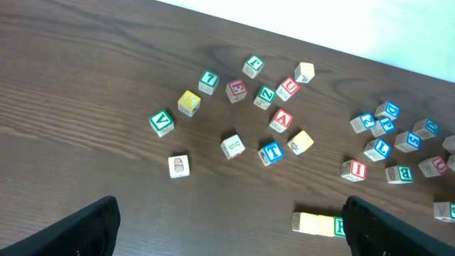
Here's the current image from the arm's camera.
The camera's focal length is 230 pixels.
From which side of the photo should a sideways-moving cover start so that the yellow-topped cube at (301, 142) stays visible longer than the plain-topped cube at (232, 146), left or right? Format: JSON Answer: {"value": "left"}
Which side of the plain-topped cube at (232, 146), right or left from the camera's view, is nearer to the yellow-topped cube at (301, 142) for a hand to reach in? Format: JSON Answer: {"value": "right"}
